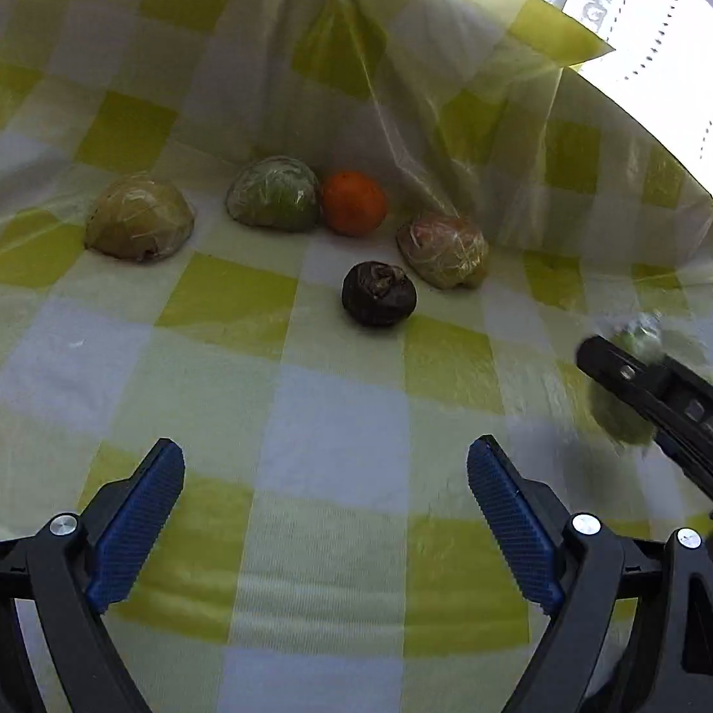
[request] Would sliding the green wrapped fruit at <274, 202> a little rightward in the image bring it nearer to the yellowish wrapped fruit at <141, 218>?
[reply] No
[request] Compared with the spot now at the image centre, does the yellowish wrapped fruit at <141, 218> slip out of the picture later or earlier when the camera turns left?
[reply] Later
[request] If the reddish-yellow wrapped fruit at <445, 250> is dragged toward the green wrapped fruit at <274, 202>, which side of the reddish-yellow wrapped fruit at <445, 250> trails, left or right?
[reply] Right
